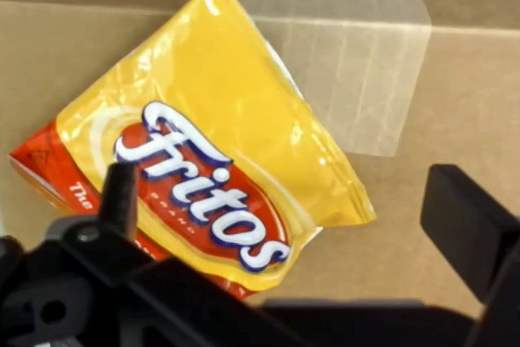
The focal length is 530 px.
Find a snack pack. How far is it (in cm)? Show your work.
Location: (196, 112)
Endpoints: (113, 67), (286, 270)
Apparent size = sqrt((286 - 113)^2 + (270 - 67)^2) = 267 px
True size ≈ 11.2 cm
Distance from the camera = focal length * true size / apparent size = 530 * 11.2 / 267 = 22.2 cm
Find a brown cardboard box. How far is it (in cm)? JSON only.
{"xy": [465, 60], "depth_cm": 20.5}
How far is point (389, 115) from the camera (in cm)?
22.2
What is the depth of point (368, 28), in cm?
20.6
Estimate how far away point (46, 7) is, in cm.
23.0
